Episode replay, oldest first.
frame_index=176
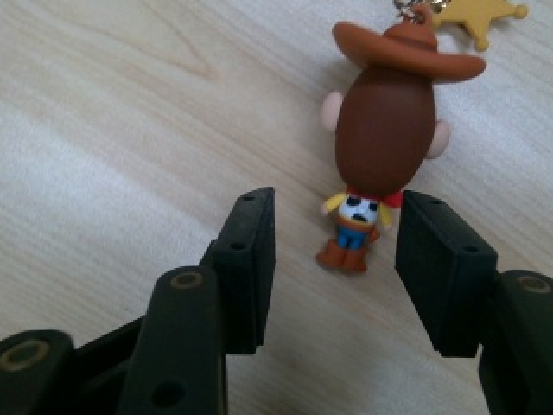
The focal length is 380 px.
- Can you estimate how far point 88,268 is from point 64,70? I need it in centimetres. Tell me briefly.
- Best guess: 6.4 cm.
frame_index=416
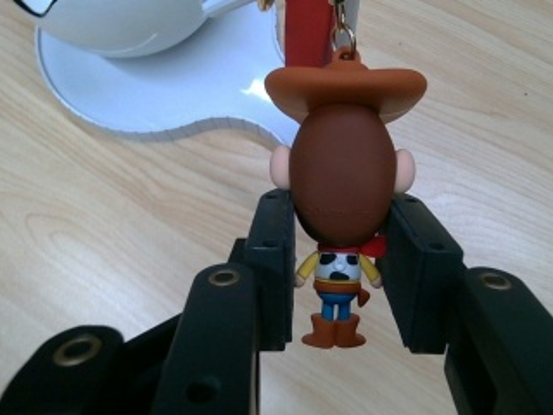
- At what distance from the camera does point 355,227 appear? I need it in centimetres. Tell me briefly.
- Roughly 9.1 cm from the viewpoint.
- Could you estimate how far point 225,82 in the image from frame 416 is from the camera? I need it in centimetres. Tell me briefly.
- Somewhere near 25.4 cm.
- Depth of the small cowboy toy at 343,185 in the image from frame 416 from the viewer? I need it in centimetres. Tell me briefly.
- Somewhere near 9.1 cm.
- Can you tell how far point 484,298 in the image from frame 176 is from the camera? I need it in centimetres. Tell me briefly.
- I'd estimate 7.0 cm.
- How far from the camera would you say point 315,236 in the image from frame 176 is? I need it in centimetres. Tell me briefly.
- 12.2 cm from the camera.
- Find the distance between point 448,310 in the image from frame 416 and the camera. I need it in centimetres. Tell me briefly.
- Estimated at 7.5 cm.
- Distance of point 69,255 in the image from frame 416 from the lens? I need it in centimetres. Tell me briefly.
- The camera is 25.0 cm from point 69,255 in the image from frame 416.
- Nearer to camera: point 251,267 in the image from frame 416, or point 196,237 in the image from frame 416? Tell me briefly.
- Point 251,267 in the image from frame 416 is the nearer one.
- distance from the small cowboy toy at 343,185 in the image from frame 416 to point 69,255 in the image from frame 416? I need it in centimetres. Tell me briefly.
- I get 22.0 cm.
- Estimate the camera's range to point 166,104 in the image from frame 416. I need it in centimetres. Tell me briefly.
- It's roughly 25.4 cm from the lens.
